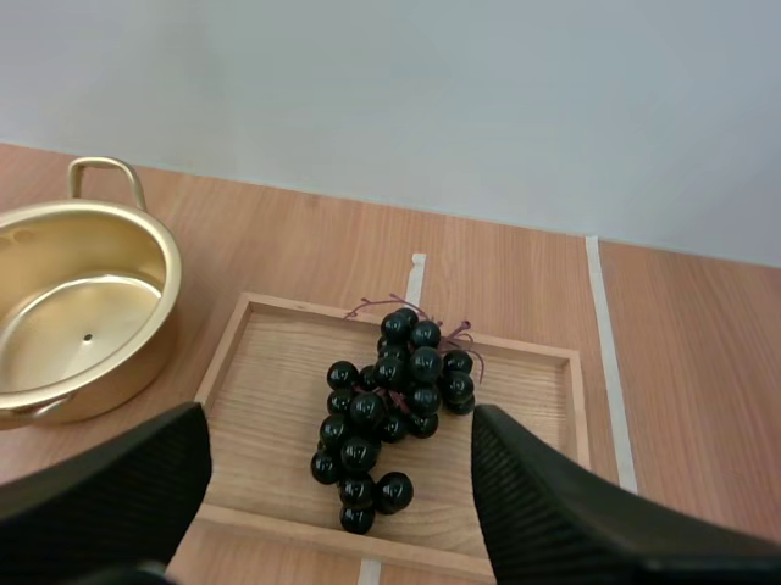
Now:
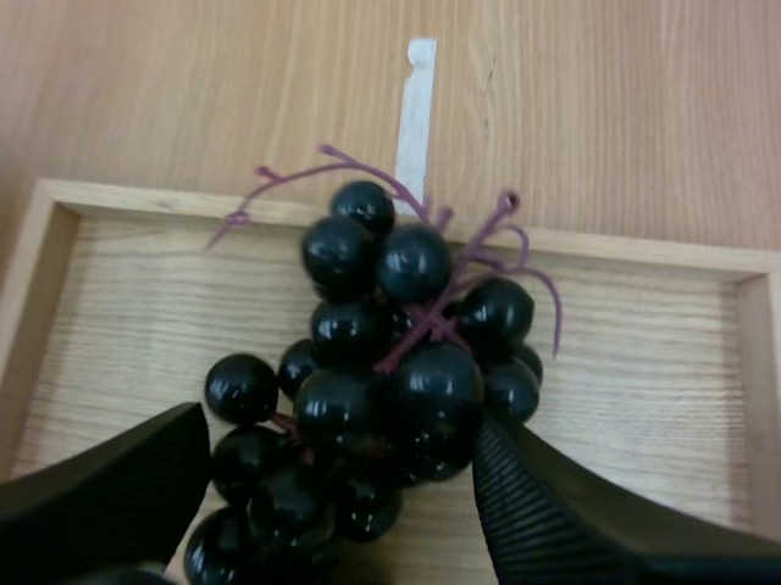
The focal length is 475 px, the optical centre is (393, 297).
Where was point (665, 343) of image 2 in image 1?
[529, 390]
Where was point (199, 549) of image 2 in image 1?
[325, 424]
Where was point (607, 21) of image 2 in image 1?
[506, 254]
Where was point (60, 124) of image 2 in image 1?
[240, 272]
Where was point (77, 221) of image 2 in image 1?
[251, 313]
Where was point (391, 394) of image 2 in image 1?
[408, 364]
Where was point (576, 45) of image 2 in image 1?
[492, 263]
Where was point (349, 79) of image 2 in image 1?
[384, 267]
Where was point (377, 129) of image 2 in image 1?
[396, 289]
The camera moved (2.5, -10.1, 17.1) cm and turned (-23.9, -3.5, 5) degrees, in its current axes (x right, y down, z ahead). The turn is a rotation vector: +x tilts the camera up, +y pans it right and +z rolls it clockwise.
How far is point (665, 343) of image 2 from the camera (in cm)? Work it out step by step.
In image 1: (529, 390)
Lens distortion: small
Without the rotation = (529, 390) rotated by (23.9, 3.5, -5) degrees = (562, 175)
Shift in y = 175 − 343 = -168 px
Pixels from centre = 175 − 297 = -122 px
Depth = (focal length × move down − pixels from centre × move ahead) ÷ shift = (475 × (-10.1) − (-122) × 17.1) ÷ (-168) = (-4797.5 − (-2086.2)) ÷ (-168) = -2711.3 ÷ (-168) = 16.1 cm
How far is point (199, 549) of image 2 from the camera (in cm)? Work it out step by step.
In image 1: (325, 424)
Lens distortion: small
Without the rotation = (325, 424) rotated by (23.9, 3.5, -5) degrees = (358, 226)
Shift in y = 226 − 549 = -323 px
Pixels from centre = 226 − 297 = -71 px
Depth = (focal length × move down − pixels from centre × move ahead) ÷ shift = (475 × (-10.1) − (-71) × 17.1) ÷ (-323) = (-4797.5 − (-1214.1)) ÷ (-323) = -3583.4 ÷ (-323) = 11.1 cm
